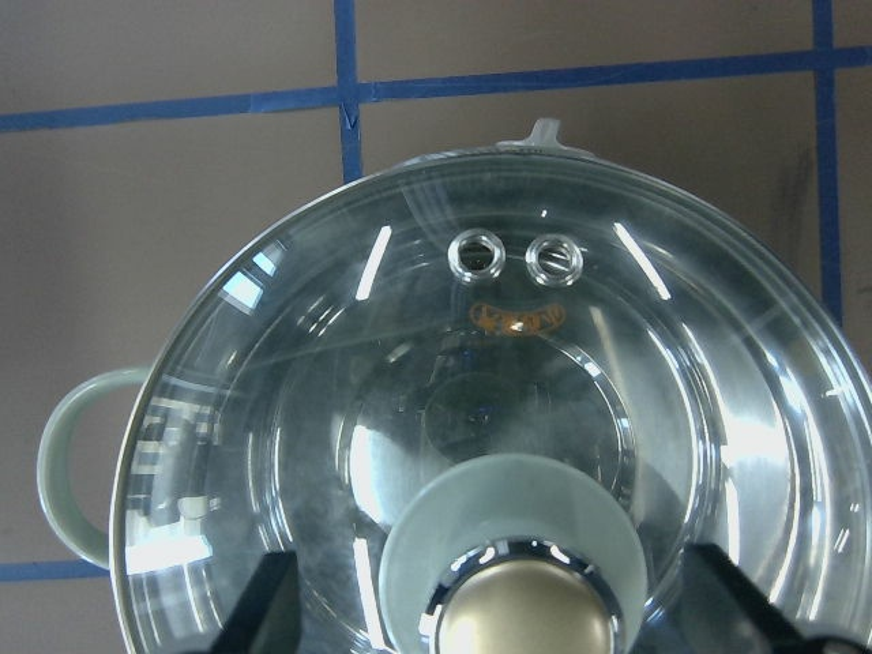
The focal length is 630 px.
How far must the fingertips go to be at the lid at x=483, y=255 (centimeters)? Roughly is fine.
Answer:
10 cm, roughly.
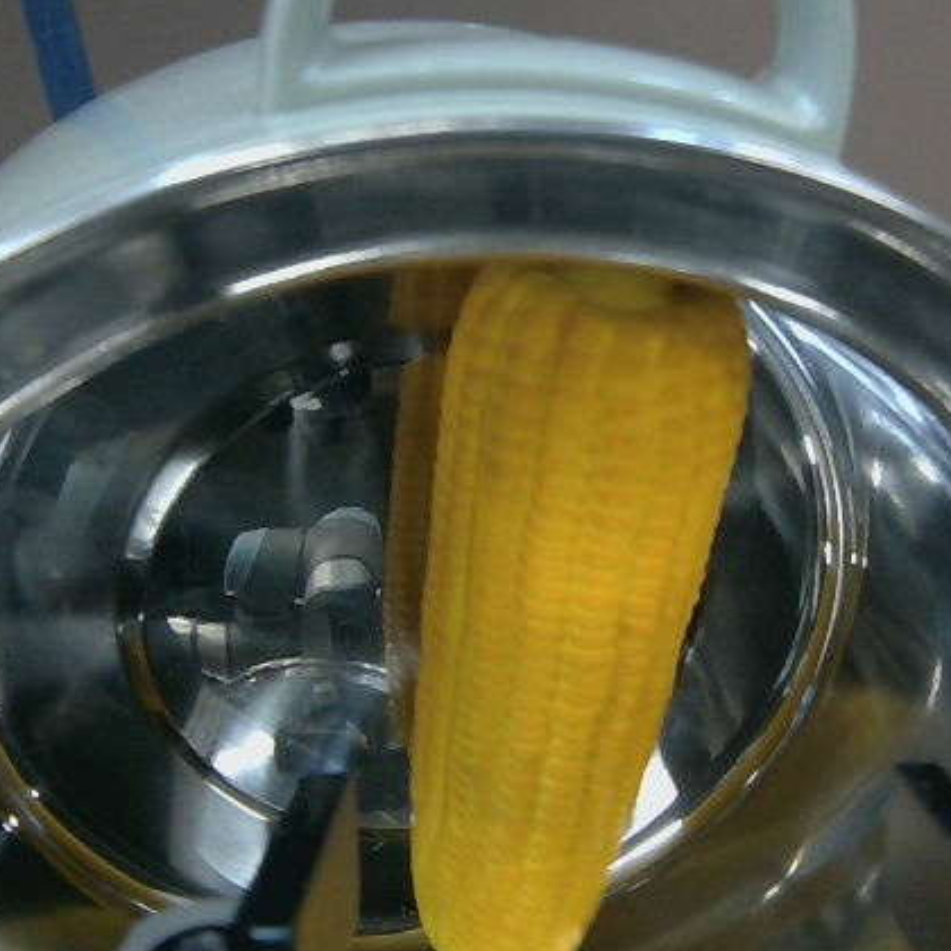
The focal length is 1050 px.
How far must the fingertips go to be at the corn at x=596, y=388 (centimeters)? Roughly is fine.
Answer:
6 cm, roughly.
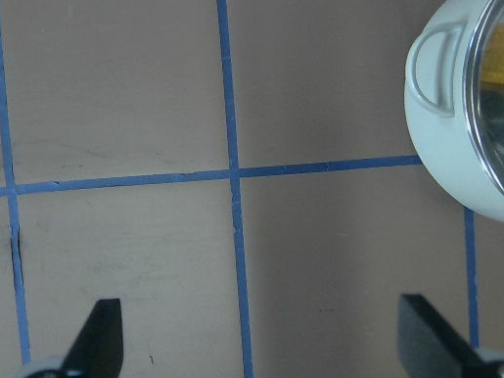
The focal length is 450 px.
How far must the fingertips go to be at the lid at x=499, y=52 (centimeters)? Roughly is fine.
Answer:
33 cm, roughly.
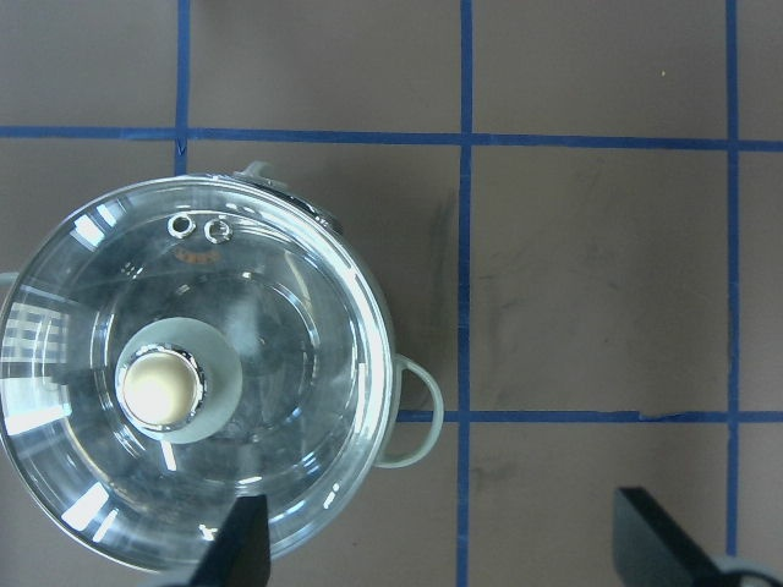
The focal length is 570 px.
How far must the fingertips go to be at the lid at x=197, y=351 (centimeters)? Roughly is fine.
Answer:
18 cm, roughly.
